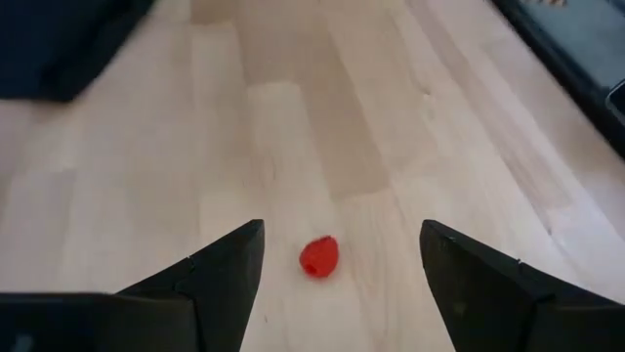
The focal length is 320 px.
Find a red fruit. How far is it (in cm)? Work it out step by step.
Position in the image: (319, 253)
Endpoints: (300, 256), (338, 256)
Apparent size = 338 − 300 = 38 px
Physical size ≈ 2.3 cm
Distance from the camera = focal length × physical size / apparent size = 320 × 2.3 / 38 = 19.4 cm
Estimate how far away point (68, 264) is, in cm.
20.8
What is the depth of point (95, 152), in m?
0.25
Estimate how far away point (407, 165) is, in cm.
24.5
